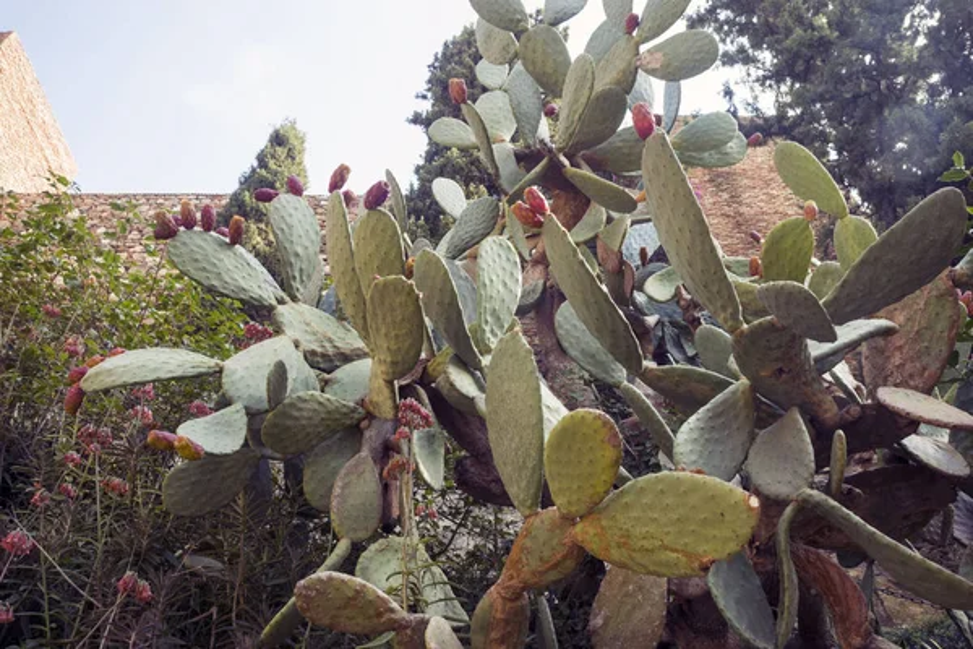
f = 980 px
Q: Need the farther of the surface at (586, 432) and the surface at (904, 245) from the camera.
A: The more distant is the surface at (904, 245).
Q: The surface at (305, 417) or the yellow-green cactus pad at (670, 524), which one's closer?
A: The yellow-green cactus pad at (670, 524), by the look of it.
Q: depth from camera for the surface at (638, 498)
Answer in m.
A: Depth: 1.62 meters.
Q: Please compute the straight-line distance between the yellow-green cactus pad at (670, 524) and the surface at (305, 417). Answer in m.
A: Just about 1.00 meters.
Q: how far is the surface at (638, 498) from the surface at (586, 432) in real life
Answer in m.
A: Roughly 0.14 meters.
